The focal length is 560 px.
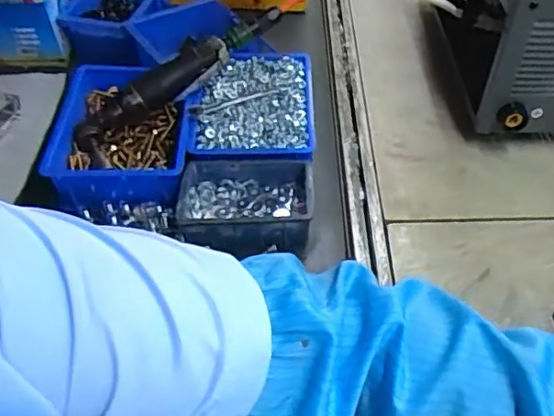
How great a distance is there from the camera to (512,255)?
63.5 cm

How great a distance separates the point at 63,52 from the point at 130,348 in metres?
0.728

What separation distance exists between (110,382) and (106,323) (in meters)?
0.024

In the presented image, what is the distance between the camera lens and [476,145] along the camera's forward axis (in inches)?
30.38

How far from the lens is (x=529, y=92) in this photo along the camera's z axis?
68.1 cm

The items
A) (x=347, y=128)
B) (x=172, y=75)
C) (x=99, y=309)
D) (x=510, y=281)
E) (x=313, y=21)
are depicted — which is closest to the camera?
(x=99, y=309)

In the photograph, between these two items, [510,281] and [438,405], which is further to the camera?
[510,281]

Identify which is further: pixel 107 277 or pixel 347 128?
pixel 347 128

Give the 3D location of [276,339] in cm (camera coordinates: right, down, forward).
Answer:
(0.1, 6.4, 27.2)

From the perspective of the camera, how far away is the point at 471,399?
25.7 centimetres

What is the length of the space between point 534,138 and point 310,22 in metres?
0.450

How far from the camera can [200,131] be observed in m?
0.683

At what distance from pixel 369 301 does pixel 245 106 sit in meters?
0.464

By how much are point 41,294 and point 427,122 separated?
2.188 feet

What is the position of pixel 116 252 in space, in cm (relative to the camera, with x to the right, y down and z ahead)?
(-6.7, 1.9, 25.2)

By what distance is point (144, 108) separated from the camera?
721 millimetres

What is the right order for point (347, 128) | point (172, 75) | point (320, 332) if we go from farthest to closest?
point (347, 128)
point (172, 75)
point (320, 332)

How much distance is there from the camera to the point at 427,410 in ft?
0.846

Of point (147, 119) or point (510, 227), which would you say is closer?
point (510, 227)

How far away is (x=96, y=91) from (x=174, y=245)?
53.9 centimetres

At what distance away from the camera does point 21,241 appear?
0.778 ft

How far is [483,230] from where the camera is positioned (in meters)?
0.659

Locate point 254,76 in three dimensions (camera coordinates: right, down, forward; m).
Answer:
(-0.026, -0.174, 0.753)
